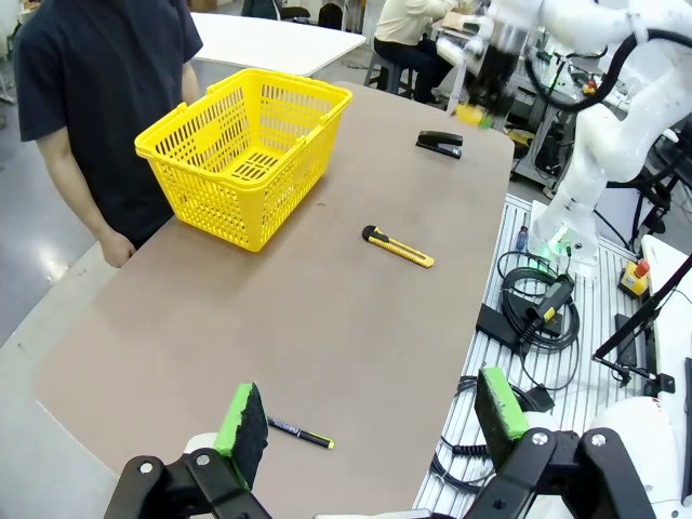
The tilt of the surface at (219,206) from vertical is 10°.
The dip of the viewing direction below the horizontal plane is 50°.
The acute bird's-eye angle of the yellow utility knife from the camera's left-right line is 32°.
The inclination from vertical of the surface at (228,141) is 5°.
